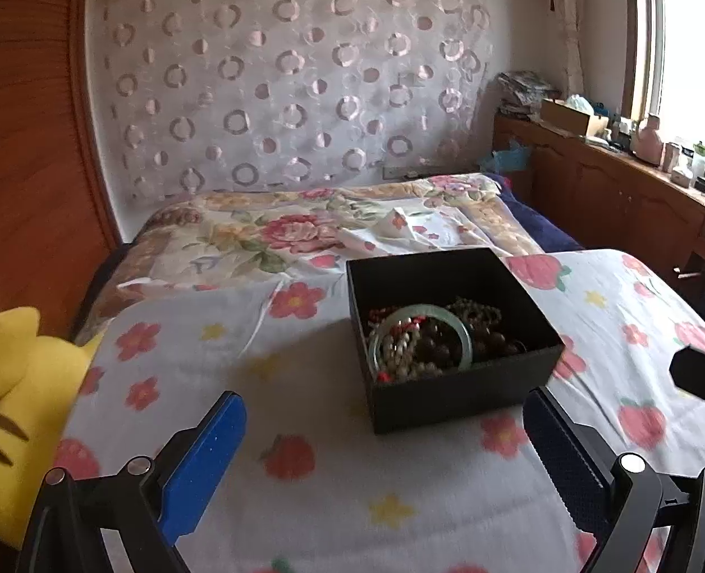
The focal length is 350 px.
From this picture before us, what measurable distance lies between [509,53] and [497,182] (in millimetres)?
1184

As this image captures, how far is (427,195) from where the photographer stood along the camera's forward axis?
122.8cm

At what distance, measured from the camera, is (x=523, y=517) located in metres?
0.147

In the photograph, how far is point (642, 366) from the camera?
220mm

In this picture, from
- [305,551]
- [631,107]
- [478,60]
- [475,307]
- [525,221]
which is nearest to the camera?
[305,551]

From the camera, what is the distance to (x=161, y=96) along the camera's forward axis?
1.483 m

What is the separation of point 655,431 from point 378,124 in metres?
1.974

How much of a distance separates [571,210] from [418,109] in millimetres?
1030

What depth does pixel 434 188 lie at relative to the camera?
4.111ft

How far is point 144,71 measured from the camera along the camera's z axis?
1.367m

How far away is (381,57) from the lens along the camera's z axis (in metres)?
1.607

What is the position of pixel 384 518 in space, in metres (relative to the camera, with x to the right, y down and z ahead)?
(0.015, 0.129, 0.160)

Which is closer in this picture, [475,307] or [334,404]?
[334,404]

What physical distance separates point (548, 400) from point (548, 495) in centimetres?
12.6

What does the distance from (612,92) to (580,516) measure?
85.47 inches

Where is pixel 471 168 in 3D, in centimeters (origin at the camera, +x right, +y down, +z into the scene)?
(71.9, -73.8, 195.6)

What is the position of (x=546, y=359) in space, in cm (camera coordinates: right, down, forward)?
(11.9, 4.5, 18.5)

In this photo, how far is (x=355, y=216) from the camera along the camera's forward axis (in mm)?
1098

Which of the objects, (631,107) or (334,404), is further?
(631,107)

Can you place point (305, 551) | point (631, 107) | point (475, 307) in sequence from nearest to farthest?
point (305, 551) < point (475, 307) < point (631, 107)

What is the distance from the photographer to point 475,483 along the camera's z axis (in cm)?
17.1

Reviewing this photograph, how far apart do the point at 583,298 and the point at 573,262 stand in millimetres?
75

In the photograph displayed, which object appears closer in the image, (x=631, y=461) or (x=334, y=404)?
(x=631, y=461)
